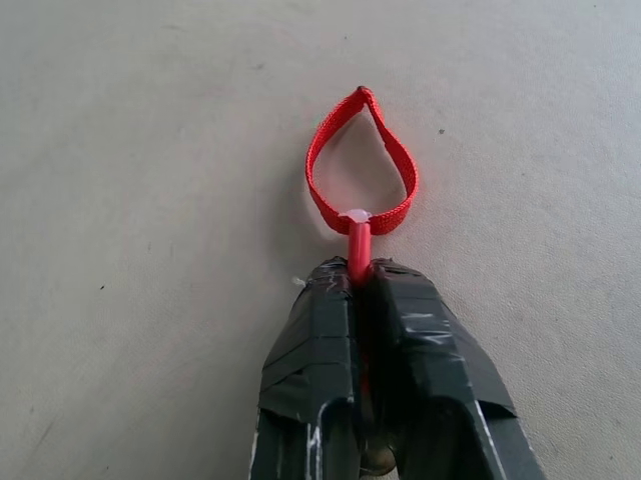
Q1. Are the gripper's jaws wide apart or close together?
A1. Close together

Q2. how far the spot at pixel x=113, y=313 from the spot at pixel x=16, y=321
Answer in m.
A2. 0.030

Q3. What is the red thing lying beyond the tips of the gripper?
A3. It is a loop of red woven strap attached to a short red stick.

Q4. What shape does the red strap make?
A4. It makes a teardrop-shaped loop that comes to a point at the far end.

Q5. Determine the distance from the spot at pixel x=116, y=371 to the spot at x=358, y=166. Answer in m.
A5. 0.090

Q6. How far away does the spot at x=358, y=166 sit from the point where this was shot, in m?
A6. 0.125

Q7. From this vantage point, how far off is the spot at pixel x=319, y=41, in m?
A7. 0.150

